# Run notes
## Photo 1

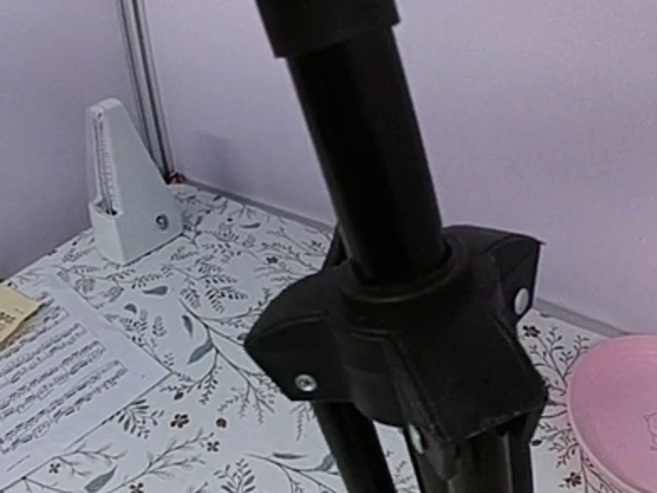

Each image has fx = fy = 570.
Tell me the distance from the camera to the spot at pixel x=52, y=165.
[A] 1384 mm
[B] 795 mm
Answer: B
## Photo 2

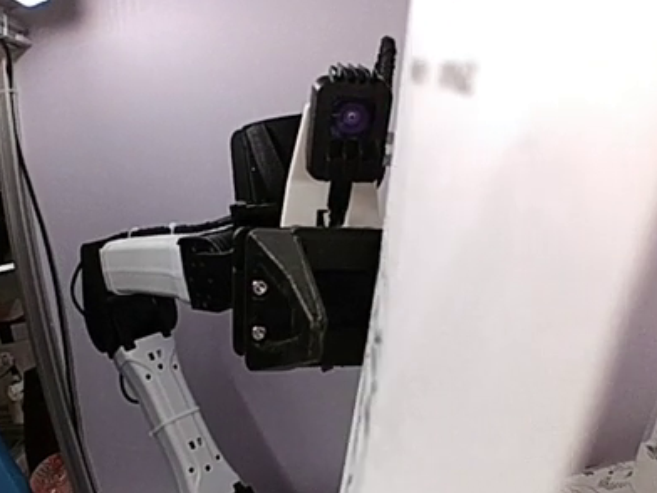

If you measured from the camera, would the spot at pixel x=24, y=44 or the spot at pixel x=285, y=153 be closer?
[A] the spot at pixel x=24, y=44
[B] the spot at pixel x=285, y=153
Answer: B
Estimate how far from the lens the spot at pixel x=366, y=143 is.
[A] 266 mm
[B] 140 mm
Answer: A
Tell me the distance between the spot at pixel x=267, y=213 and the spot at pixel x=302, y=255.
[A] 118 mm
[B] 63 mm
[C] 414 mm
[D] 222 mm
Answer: A
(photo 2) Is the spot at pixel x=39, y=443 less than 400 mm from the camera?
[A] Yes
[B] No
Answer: B
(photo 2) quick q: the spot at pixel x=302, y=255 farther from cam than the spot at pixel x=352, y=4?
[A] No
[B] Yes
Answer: A
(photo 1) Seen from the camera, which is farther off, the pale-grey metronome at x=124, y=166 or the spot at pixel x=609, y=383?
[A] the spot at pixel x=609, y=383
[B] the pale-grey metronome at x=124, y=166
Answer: B
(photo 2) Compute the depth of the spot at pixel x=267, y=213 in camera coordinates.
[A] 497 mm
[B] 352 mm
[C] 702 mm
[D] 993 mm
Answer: B
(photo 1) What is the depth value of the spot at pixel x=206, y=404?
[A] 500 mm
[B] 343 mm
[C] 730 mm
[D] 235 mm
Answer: A
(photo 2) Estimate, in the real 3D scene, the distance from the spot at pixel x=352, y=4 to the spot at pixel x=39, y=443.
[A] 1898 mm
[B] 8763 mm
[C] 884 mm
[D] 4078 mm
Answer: C
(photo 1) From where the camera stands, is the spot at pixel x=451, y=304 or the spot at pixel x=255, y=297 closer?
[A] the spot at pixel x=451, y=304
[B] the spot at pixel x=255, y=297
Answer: A
